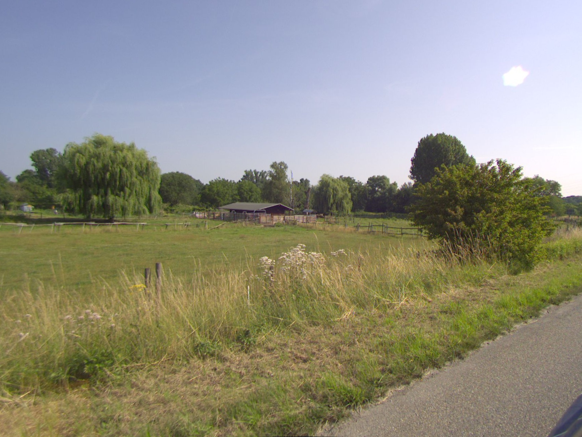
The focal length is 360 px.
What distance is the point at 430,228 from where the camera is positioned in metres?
12.3

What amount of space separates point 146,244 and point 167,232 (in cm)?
1558

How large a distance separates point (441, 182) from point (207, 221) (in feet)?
180

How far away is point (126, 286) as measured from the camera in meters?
14.3

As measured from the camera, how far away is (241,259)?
22083mm

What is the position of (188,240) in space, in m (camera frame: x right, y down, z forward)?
(-9.61, 2.00, 34.26)

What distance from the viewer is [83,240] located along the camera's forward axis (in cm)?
3377

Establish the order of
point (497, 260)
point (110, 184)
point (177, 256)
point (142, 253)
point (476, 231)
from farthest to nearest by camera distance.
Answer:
point (110, 184) → point (142, 253) → point (177, 256) → point (476, 231) → point (497, 260)

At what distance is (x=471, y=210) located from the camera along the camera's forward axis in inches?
481

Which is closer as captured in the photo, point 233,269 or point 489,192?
point 489,192

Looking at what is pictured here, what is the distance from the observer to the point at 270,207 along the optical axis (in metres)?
74.8

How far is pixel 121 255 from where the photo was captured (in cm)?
2388

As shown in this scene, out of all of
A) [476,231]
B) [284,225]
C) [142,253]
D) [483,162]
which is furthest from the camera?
[284,225]

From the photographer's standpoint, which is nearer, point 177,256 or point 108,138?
point 177,256

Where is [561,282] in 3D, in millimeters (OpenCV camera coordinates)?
(5896, 1337, 7688)

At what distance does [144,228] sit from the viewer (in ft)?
153

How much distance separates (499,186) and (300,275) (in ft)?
26.7

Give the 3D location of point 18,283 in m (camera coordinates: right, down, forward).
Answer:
(-10.83, 2.47, 14.77)

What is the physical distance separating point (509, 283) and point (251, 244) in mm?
24260

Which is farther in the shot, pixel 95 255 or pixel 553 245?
pixel 95 255

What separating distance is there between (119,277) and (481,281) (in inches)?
560

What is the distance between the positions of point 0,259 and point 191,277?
12.6 meters

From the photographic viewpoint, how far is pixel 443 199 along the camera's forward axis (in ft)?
42.4
